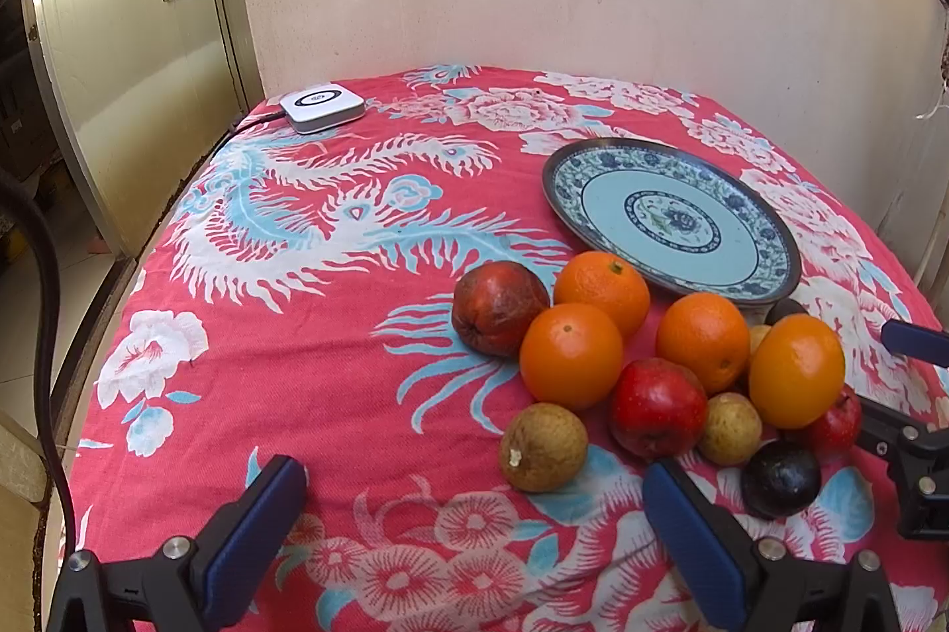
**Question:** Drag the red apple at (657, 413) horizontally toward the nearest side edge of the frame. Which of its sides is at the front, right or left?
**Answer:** Right.

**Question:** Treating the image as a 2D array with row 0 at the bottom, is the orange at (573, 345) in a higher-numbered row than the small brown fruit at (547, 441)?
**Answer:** Yes.

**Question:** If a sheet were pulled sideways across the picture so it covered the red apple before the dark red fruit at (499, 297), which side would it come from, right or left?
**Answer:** Right.

